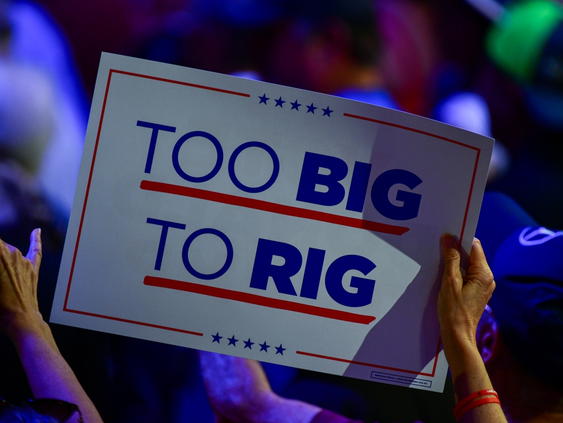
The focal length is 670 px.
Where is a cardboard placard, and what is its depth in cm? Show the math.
Position in the image: (266, 223)
Edges: (78, 189), (466, 253)
Span in pixels = √((466 - 78)² + (253 - 189)²) = 393 px
Real span ≈ 49.0 cm
Depth = focal length × real span / span in pixels = 670 × 49.0 / 393 = 83.5 cm
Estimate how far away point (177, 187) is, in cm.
83.5
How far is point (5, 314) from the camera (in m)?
0.839
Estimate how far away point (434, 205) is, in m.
0.848
